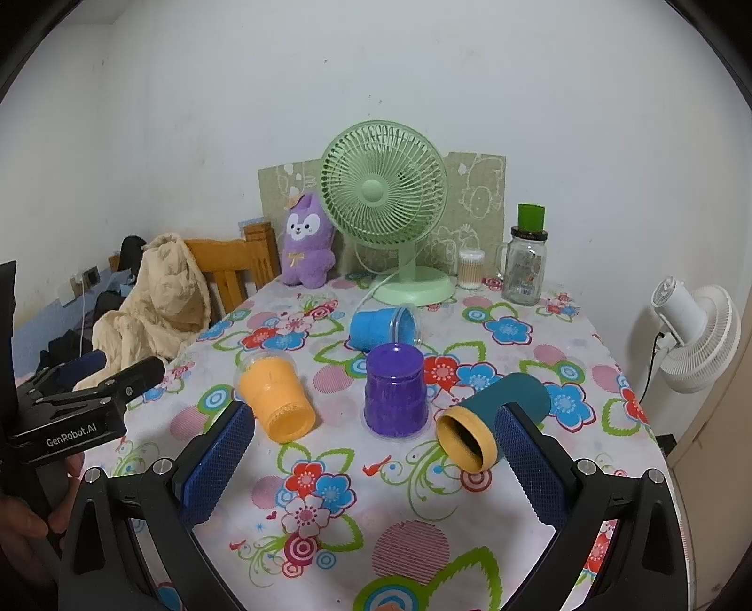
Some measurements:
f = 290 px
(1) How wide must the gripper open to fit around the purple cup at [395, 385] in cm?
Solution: 5.7
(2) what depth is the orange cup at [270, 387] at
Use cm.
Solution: 26.8
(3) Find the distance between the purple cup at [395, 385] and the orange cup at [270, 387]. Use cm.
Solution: 12.3
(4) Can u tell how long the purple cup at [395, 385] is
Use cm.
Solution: 9.3
